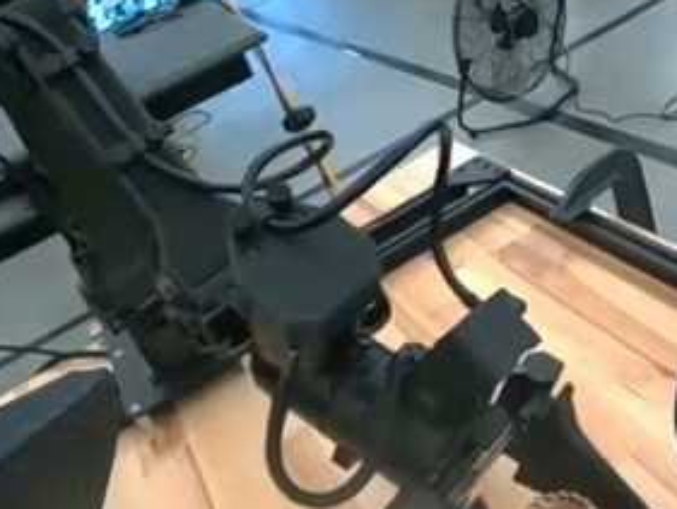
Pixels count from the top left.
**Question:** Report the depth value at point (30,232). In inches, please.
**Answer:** Around 47.1 in.

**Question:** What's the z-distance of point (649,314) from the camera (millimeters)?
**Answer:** Around 593 mm.

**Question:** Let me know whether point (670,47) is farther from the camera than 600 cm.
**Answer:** No.

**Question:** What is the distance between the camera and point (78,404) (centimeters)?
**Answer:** Around 9.2 cm.

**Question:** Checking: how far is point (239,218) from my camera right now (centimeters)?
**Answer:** Around 36.0 cm.

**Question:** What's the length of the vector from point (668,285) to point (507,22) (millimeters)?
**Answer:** Around 2368 mm.

